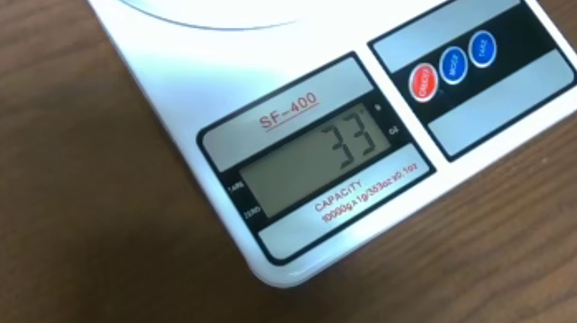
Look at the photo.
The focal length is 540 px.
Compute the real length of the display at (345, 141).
Approximately 2.0 in.
